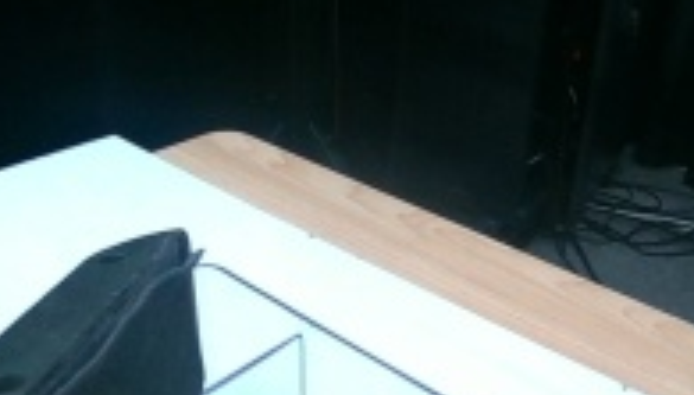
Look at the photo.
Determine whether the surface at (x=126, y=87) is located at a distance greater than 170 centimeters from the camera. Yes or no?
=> no
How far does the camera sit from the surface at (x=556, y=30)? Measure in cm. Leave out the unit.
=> 150.7
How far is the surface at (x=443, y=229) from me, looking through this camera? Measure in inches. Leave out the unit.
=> 19.9
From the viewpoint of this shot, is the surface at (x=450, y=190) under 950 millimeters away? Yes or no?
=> no
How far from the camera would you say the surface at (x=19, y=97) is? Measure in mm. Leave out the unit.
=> 1224
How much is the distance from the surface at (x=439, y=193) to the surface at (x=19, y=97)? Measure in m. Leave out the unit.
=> 0.884
